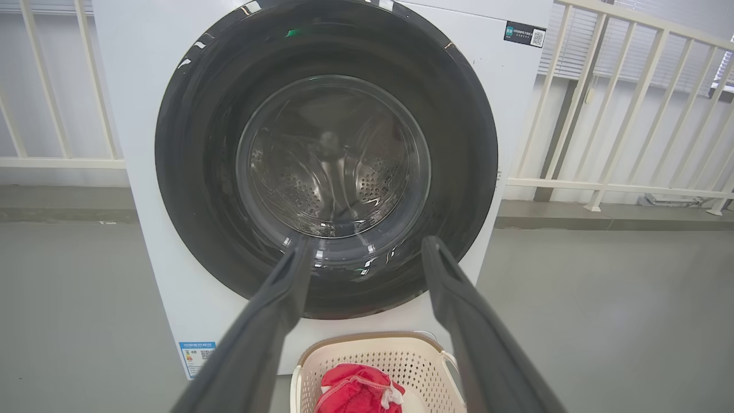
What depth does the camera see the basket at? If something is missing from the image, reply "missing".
About 56 cm.
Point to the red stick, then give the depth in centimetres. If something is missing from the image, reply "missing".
missing
